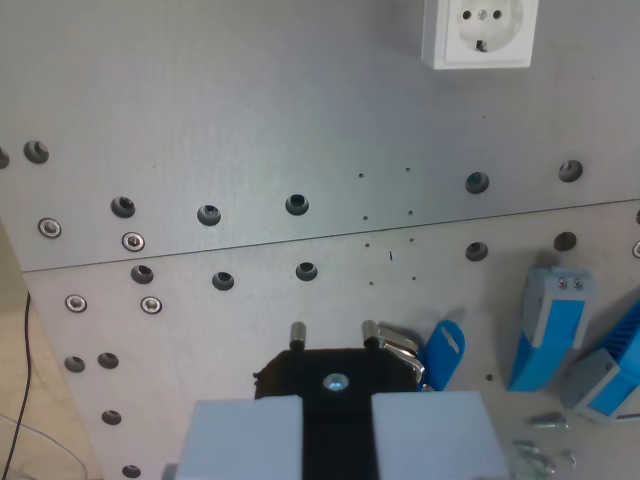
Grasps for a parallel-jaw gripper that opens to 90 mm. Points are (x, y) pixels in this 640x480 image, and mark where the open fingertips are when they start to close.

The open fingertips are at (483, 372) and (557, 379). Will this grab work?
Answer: No

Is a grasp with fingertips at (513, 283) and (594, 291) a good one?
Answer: Yes

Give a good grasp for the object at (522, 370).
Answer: [[496, 314], [592, 328]]

